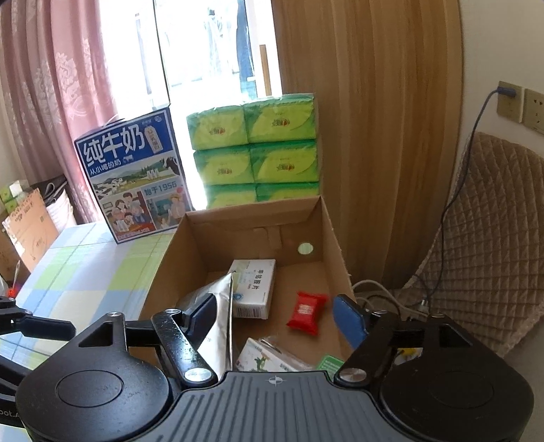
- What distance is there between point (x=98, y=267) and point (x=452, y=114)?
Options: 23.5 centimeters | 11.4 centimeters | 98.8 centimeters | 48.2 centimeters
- 98.8 centimeters
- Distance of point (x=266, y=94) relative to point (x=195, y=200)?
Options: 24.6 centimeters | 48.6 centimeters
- 48.6 centimeters
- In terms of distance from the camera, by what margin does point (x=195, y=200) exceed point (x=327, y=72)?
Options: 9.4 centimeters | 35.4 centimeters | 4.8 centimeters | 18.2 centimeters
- 9.4 centimeters
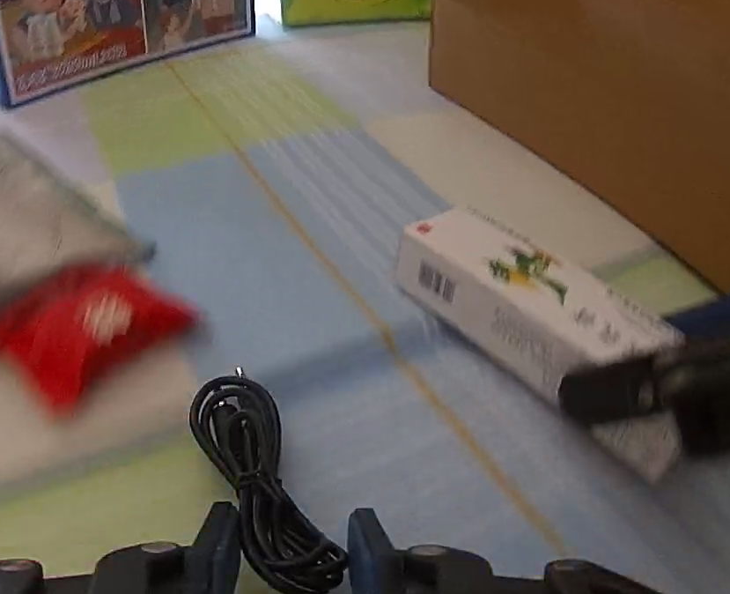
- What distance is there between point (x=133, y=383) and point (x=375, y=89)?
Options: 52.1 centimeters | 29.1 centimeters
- 29.1 centimeters
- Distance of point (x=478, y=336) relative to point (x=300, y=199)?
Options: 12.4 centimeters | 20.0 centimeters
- 12.4 centimeters
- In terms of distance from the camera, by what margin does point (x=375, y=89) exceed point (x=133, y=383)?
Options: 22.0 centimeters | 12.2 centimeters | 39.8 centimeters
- 22.0 centimeters
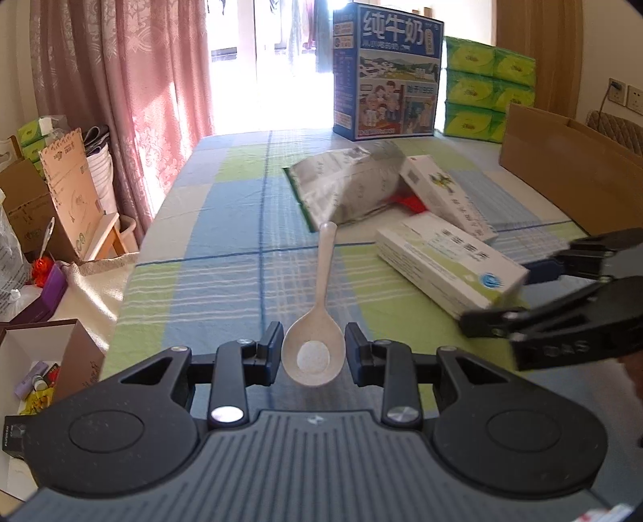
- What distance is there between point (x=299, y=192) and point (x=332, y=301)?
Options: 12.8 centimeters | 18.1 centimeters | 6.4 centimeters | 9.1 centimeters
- 12.8 centimeters
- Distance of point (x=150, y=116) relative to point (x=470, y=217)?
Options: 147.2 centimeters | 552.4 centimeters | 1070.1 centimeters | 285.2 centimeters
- 147.2 centimeters
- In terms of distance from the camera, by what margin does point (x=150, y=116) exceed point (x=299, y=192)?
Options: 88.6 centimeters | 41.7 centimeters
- 88.6 centimeters
